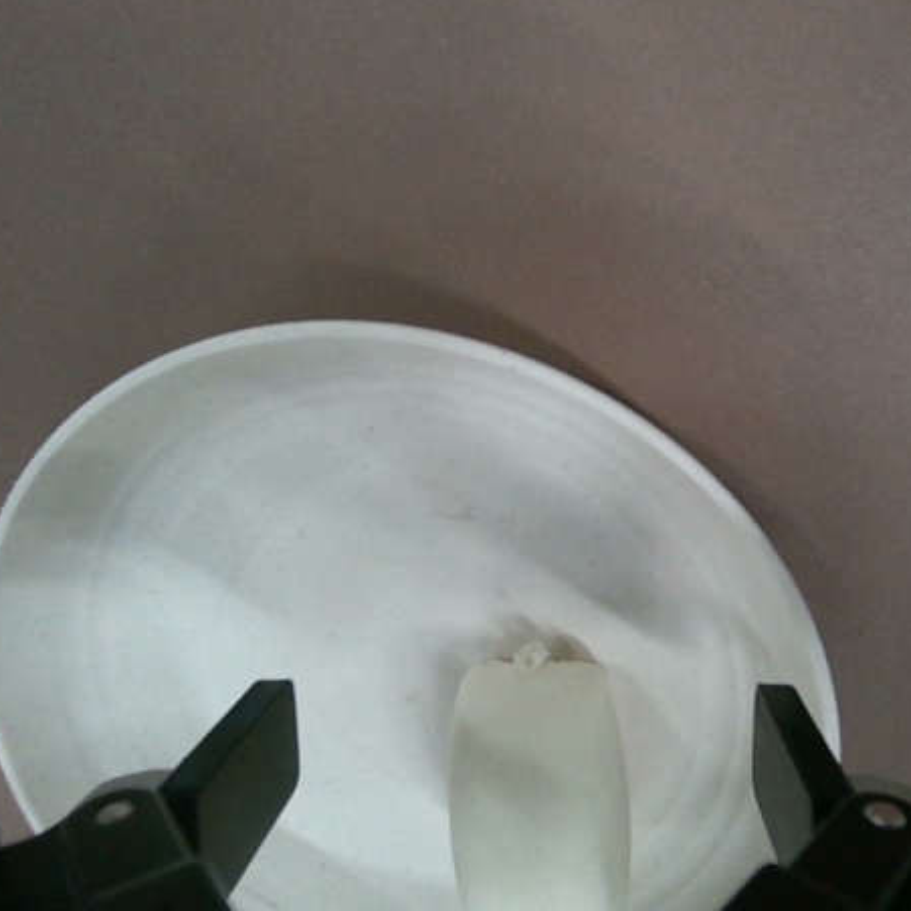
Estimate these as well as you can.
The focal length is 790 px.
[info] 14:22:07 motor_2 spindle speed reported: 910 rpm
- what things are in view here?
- a white round dish, a pale oblong object with a little nub on its end, a brownish surface and two dark gripper fingers.
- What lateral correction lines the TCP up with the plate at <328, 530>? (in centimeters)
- 4.8 centimeters to the left
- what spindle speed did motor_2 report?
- motor_2 reported a spindle speed of 910 rpm.
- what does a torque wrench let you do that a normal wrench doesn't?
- it lets you tighten a bolt to a set amount of torque.
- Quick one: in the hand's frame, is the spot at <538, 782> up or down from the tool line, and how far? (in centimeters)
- 1.0 centimeters down
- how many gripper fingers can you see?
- there are two gripper fingers in view.
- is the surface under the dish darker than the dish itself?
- yes, the brownish surface is darker than the dish.
